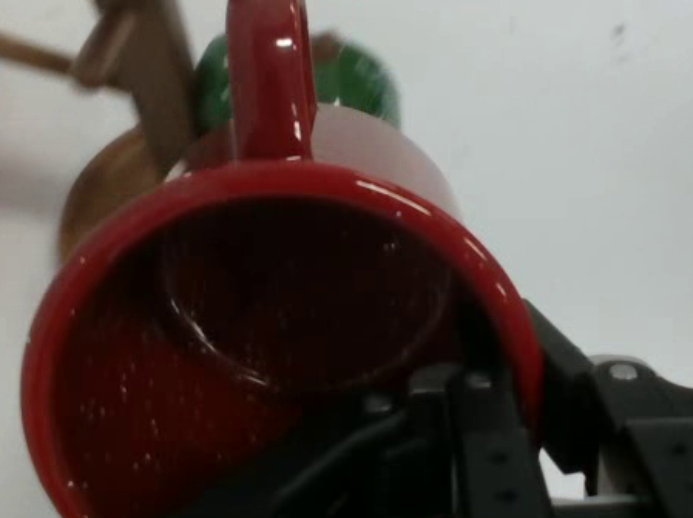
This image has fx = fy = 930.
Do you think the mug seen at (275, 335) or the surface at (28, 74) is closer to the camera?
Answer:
the mug seen at (275, 335)
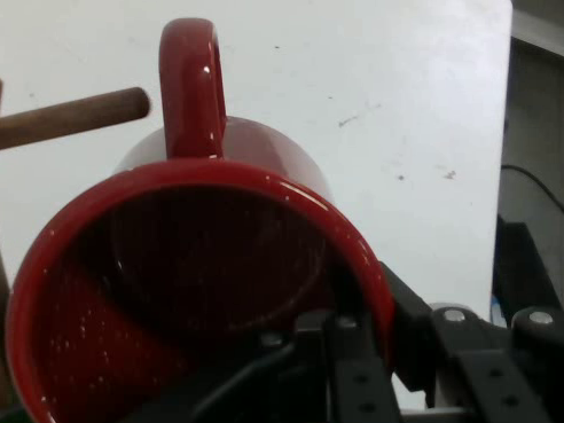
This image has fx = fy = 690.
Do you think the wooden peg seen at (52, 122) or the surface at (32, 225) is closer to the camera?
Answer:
the wooden peg seen at (52, 122)
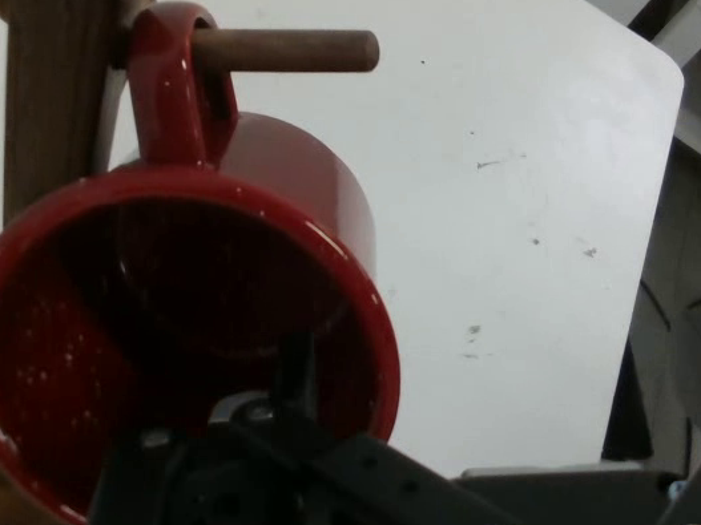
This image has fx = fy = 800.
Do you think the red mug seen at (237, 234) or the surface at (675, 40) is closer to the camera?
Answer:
the red mug seen at (237, 234)
